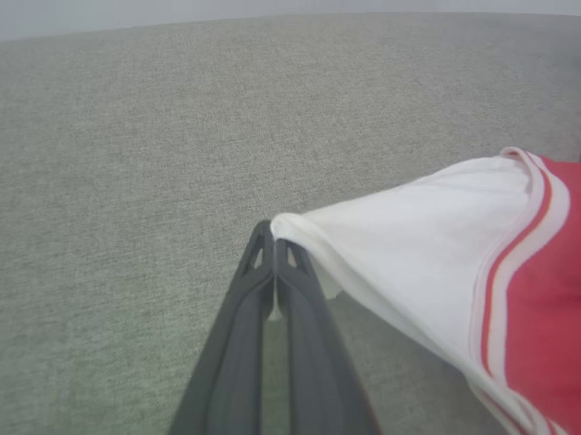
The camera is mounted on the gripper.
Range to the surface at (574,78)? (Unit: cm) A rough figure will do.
25
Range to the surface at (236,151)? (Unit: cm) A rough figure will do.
17
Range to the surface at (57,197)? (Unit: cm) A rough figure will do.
15
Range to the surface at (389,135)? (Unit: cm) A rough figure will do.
19
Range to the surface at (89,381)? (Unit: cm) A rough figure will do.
11
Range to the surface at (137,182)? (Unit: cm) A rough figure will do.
16
